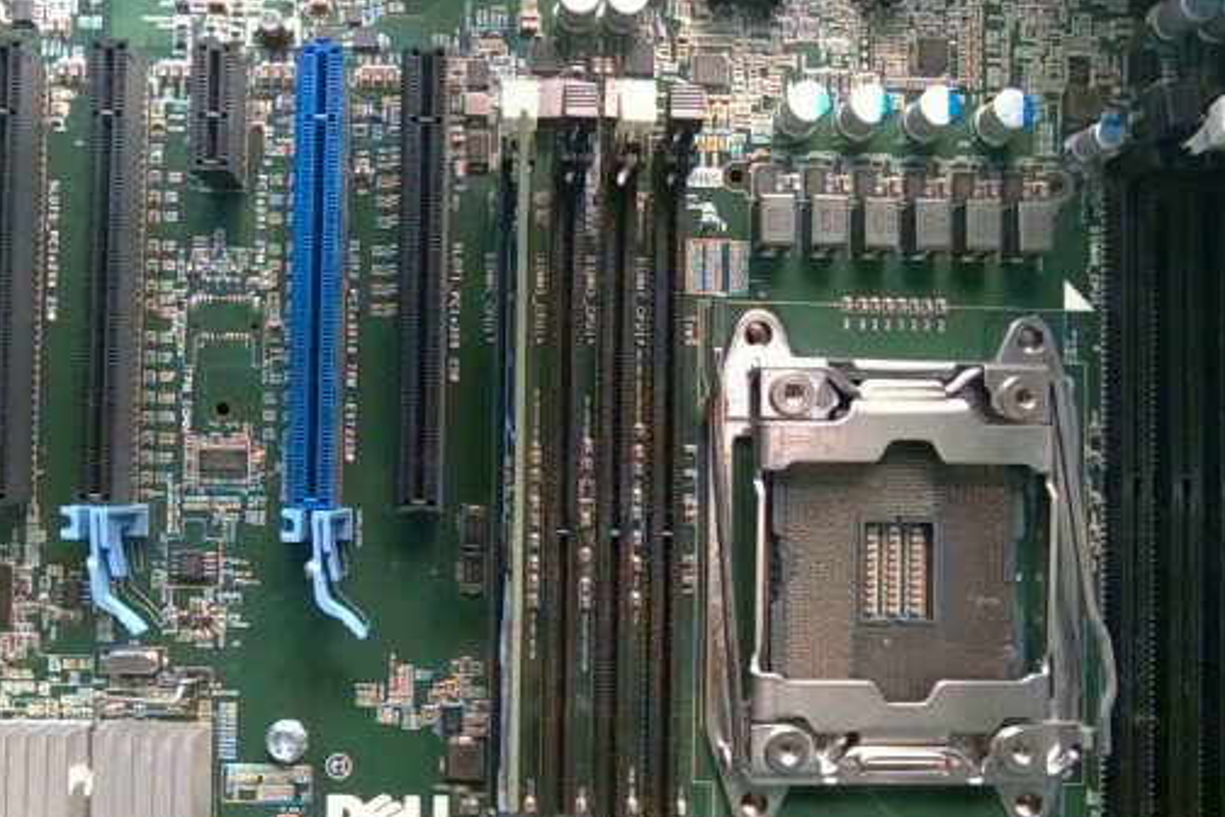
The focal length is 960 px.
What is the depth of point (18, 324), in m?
0.185
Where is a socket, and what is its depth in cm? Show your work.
Pixel: (900, 541)
Endpoints: (900, 361), (900, 789)
Apparent span = 789 - 361 = 428 px
True span: about 8.5 cm
Distance from the camera = focal length * true span / apparent span = 960 * 8.5 / 428 = 19.1 cm
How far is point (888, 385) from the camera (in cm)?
19.0
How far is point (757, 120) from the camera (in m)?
0.196
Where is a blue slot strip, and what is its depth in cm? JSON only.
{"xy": [317, 273], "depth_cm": 18.6}
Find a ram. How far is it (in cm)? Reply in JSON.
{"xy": [516, 468], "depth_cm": 18.7}
